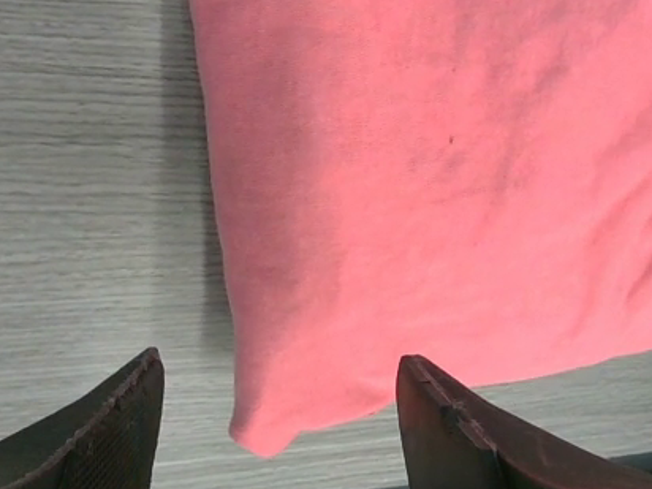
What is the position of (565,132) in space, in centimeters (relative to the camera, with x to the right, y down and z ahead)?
(7.5, -3.5, 20.2)

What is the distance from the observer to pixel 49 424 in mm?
95

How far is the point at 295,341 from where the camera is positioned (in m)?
0.189

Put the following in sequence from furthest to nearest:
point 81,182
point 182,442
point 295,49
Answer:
1. point 182,442
2. point 81,182
3. point 295,49

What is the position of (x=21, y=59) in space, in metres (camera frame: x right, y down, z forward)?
(-0.088, -0.053, 0.179)

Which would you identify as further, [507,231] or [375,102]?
[507,231]

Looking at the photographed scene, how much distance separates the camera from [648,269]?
0.794 ft

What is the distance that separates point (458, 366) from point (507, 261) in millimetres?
43

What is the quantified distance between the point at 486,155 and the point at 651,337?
0.125 metres

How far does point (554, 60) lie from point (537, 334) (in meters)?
0.097

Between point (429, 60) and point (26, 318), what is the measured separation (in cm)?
15.5

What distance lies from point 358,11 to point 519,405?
20.5 centimetres

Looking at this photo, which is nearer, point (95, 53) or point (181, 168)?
point (95, 53)

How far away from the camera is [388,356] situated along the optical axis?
210 millimetres

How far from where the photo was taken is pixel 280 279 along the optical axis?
0.602 ft

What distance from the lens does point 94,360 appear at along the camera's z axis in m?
0.220

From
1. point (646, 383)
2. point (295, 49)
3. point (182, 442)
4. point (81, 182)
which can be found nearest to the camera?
point (295, 49)

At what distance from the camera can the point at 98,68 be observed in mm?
186

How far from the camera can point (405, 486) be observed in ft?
0.981

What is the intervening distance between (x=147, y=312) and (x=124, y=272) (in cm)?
1.8

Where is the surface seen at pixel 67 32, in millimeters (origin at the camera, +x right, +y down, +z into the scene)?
(-75, -61, 180)

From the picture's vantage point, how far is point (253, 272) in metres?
0.182

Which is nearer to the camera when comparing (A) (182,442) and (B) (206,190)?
(B) (206,190)
